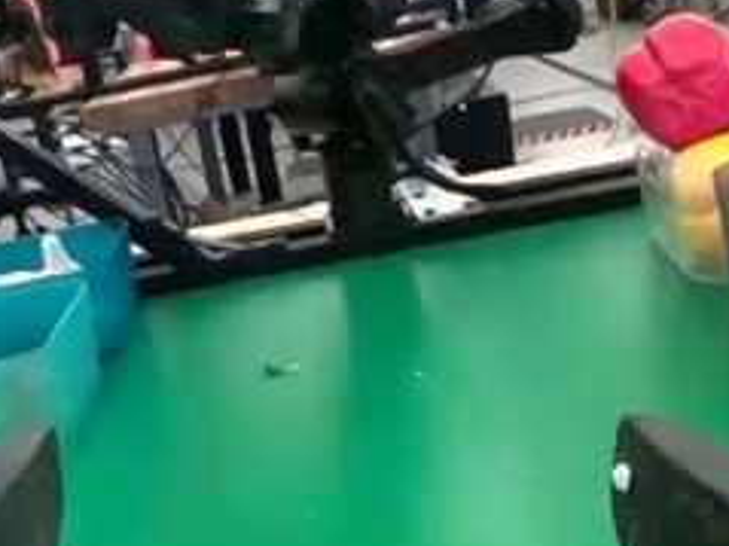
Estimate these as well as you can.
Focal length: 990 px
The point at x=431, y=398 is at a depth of 53 cm.
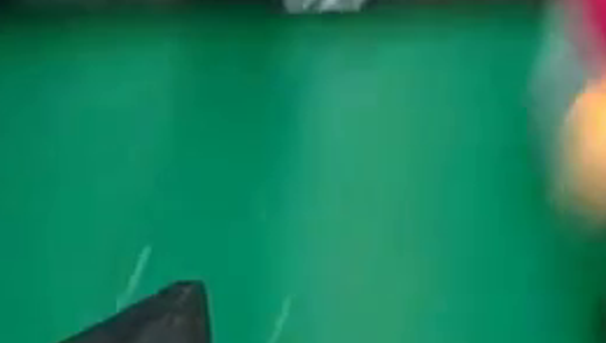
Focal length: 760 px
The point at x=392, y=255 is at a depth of 42 cm.
